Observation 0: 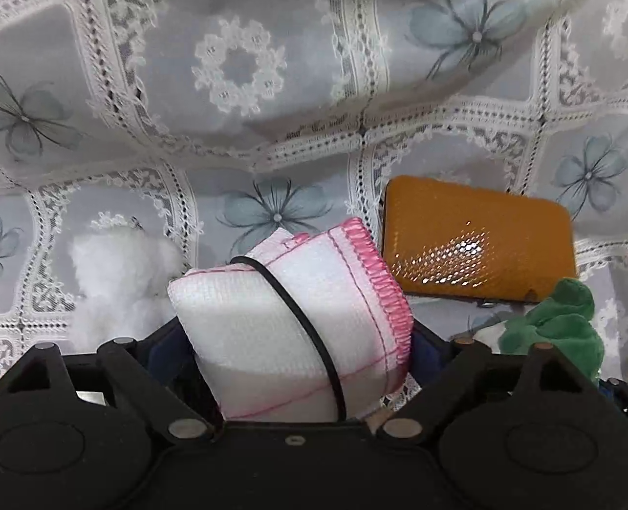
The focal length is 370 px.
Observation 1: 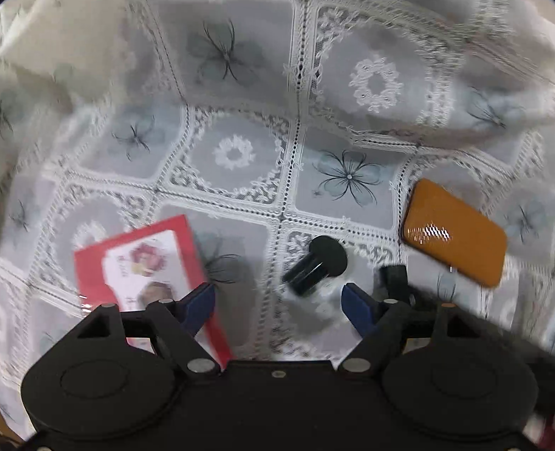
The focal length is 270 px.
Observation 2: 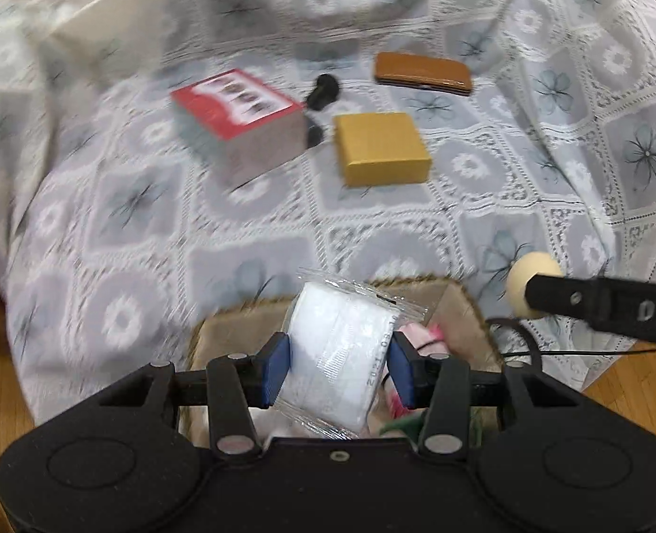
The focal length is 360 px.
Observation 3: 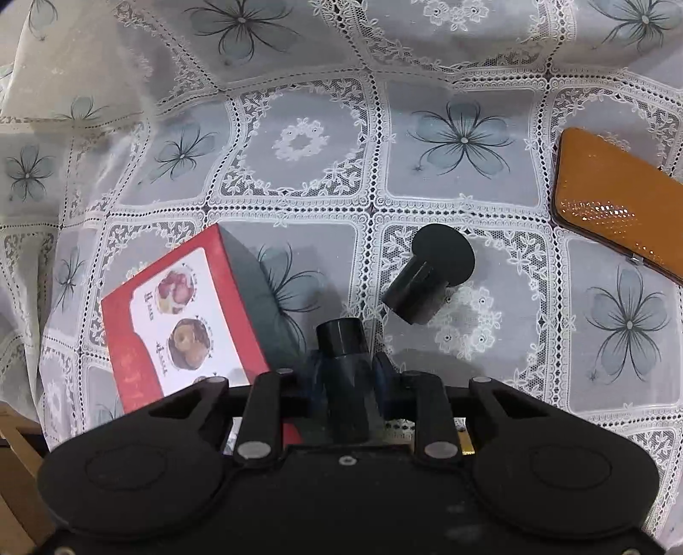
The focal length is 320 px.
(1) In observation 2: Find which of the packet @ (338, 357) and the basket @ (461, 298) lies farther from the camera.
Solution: Probably the basket.
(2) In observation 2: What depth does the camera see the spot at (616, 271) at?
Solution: Approximately 32.3 centimeters.
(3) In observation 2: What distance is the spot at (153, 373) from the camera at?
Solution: 8.6 centimeters from the camera.
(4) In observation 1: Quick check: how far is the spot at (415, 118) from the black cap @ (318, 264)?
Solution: About 15.2 centimeters.
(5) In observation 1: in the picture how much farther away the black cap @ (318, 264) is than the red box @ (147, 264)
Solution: 5.0 centimeters farther.
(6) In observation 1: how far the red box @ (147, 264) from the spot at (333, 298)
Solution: They're about 15.6 centimeters apart.
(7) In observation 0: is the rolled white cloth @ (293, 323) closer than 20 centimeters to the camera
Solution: yes
